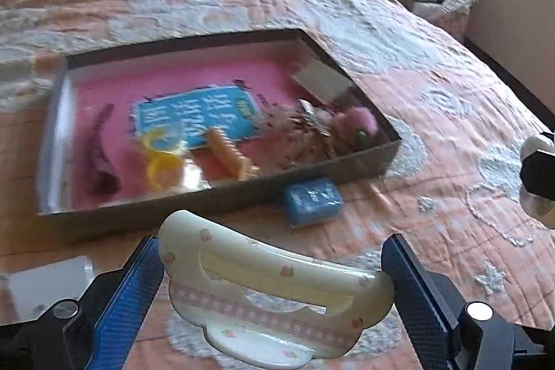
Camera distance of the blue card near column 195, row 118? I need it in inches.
13.1 inches.

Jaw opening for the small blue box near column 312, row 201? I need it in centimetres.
4.6 centimetres.

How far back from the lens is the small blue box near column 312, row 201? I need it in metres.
0.258 metres.

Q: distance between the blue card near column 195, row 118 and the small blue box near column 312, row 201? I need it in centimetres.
14.6 centimetres.

